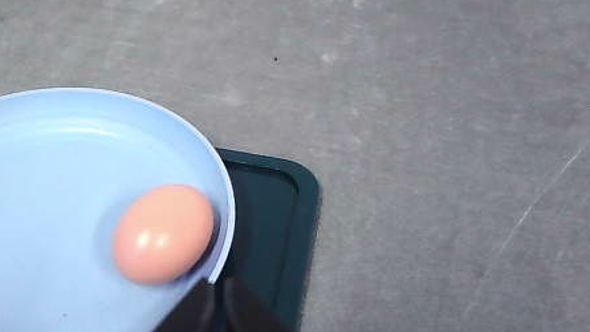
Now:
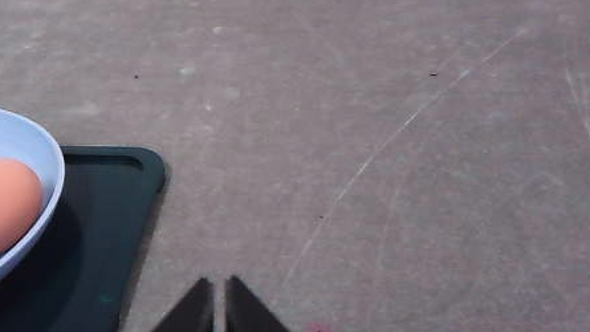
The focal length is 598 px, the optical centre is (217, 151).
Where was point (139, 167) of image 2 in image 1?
[294, 186]
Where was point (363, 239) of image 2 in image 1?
[526, 309]
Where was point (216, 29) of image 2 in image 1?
[356, 3]
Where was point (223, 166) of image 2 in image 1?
[376, 193]
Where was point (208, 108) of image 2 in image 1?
[355, 112]
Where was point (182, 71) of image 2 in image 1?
[323, 57]
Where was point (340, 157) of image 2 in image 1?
[498, 199]
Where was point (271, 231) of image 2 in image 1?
[430, 284]
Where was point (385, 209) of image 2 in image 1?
[547, 274]
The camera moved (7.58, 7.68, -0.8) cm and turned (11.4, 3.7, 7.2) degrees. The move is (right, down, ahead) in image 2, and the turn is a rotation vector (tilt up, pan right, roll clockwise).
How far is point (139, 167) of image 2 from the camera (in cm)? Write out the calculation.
Same point in image 1: (294, 186)
Lens distortion: small
Corrected for the turn = (294, 186) rotated by (-11.4, -3.7, -7.2) degrees = (268, 300)
Shift in y = 300 − 167 = 133 px
Pixels from centre = 300 − 151 = 149 px
Depth = (focal length × move down − pixels from centre × move ahead) ÷ shift = (598 × 7.68 − 149 × (-0.8)) ÷ 133 = (4592.64 − (-119.2)) ÷ 133 = 4711.84 ÷ 133 = 35.4 cm
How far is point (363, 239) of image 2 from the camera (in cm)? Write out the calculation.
Same point in image 1: (526, 309)
Lens distortion: small
Corrected for the turn = (526, 309) rotated by (-11.4, -3.7, -7.2) degrees = (523, 397)
Shift in x = 523 − 363 = 160 px
Pixels from centre = 523 − 217 = 306 px
Depth = (focal length × move right − pixels from centre × move ahead) ÷ shift = (598 × 7.58 − 306 × (-0.8)) ÷ 160 = (4532.84 − (-244.8)) ÷ 160 = 4777.64 ÷ 160 = 29.9 cm
